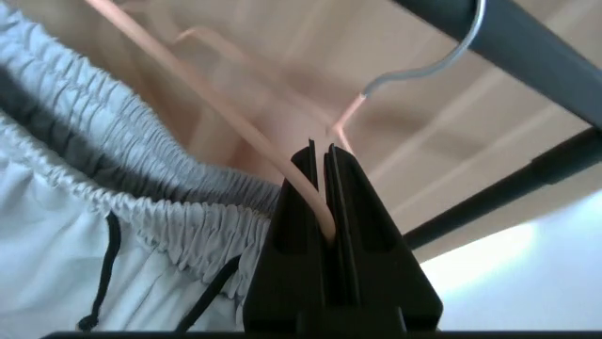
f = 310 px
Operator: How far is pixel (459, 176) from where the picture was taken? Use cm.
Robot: 72.5 centimeters
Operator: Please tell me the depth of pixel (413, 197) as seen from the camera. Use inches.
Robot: 33.4 inches
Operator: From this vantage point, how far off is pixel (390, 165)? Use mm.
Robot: 708 millimeters
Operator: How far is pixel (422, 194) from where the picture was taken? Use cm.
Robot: 83.6 centimeters
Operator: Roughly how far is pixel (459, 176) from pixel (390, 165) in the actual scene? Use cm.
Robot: 17.3 centimeters
